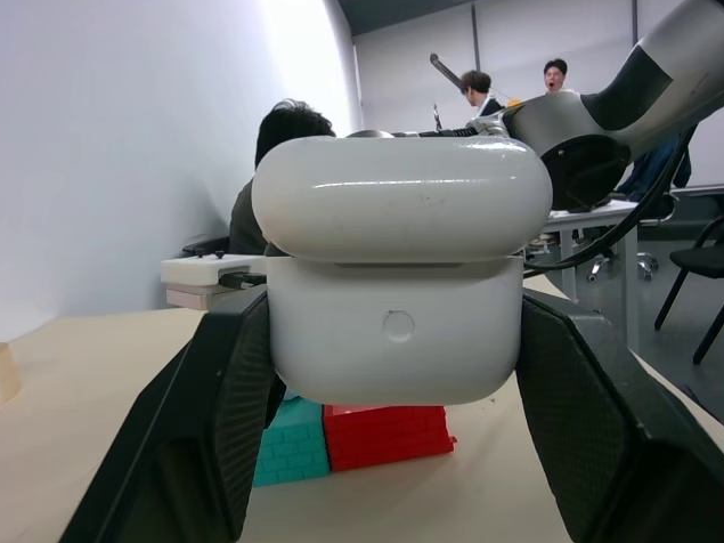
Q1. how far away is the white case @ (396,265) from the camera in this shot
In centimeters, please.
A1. ~8.4 centimeters

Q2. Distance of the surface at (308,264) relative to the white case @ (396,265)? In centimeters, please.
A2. ~1.6 centimeters

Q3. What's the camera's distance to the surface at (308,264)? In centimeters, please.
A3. ~8.5 centimeters

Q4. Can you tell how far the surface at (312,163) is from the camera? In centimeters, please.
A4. ~7.8 centimeters

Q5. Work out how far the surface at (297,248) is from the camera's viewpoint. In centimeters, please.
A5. ~8.0 centimeters

